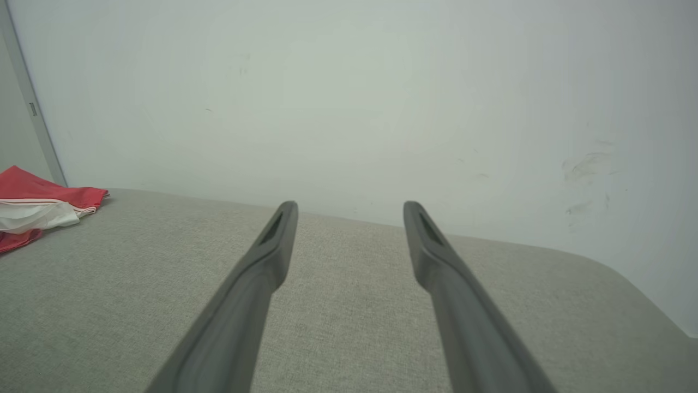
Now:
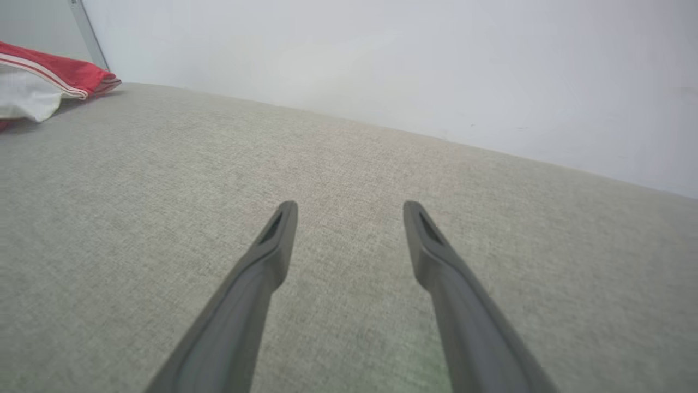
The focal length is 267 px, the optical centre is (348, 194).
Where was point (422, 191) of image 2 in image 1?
[328, 258]
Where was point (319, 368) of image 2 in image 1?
[281, 340]
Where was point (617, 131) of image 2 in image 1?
[453, 202]
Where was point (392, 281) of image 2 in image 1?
[311, 304]
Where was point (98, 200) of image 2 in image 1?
[140, 287]
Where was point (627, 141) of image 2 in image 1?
[461, 207]
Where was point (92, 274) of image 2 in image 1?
[159, 324]
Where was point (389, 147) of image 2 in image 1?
[312, 232]
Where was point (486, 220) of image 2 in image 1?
[358, 269]
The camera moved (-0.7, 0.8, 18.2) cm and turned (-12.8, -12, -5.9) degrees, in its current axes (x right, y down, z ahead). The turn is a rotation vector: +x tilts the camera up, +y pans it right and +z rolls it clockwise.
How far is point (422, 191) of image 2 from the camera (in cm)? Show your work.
Match in image 1: (328, 258)
Lens distortion: small
Corrected for the turn = (328, 258) rotated by (12.8, 12, 5.9) degrees = (381, 198)
Disparity in x = 381 - 422 = -41 px
Pixels from centre = 381 - 348 = 33 px
Depth = (focal length × move right - pixels from centre × move ahead) / disparity = (267 × (-0.7) - 33 × 18.2) / (-41) = (-186.9 - 600.6) / (-41) = -787.5 / (-41) = 19.2 cm
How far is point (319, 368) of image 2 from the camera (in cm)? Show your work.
Match in image 1: (281, 340)
Lens distortion: small
Corrected for the turn = (281, 340) rotated by (12.8, 12, 5.9) degrees = (332, 263)
Disparity in y = 263 - 368 = -105 px
Pixels from centre = 263 - 194 = 69 px
Depth = (focal length × move down - pixels from centre × move ahead) / disparity = (267 × 0.8 - 69 × 18.2) / (-105) = (213.6 - 1255.8) / (-105) = -1042.2 / (-105) = 9.9 cm
